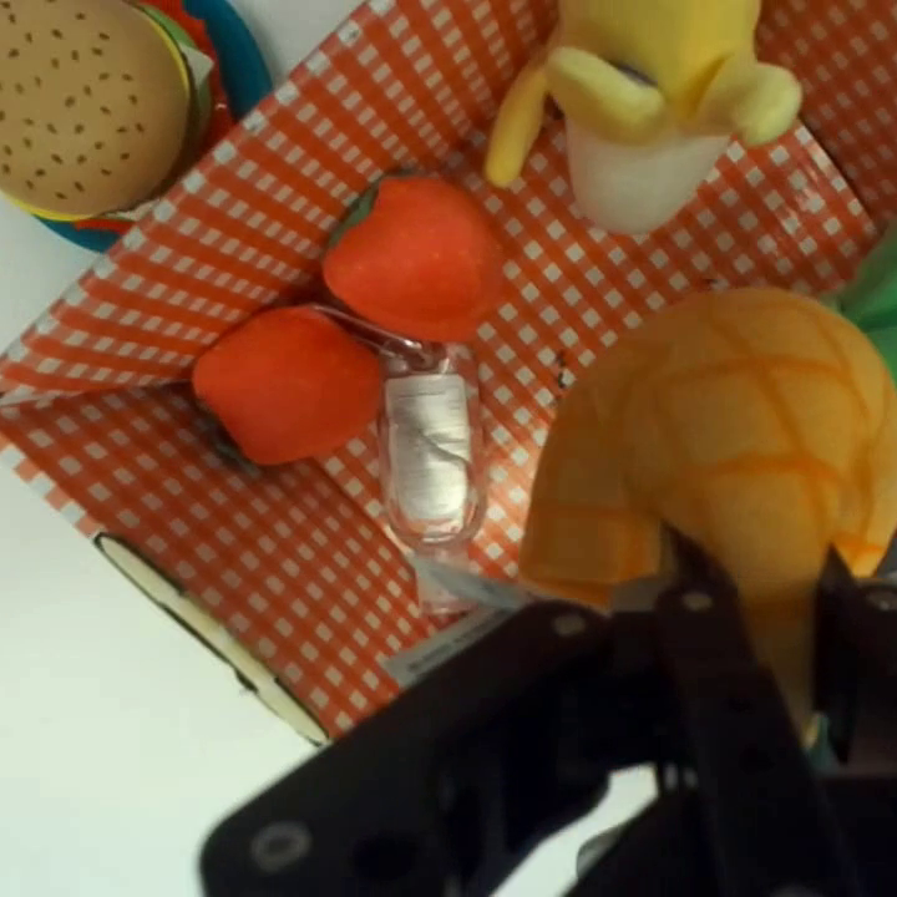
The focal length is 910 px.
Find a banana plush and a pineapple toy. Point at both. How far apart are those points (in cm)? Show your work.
Banana plush: pixel (654, 79), depth ≈ 23.9 cm
Pineapple toy: pixel (726, 437), depth ≈ 15.2 cm
Offset across the image ≈ 9.5 cm
Depth offset = 23.9 − 15.2 = 8.7 cm
Total distance = √(offset across the image² + depth offset²) = √(9.5² + 8.7²) = 12.9 cm
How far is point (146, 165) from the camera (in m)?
0.265
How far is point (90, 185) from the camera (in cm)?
26.1
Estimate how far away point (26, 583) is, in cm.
35.0
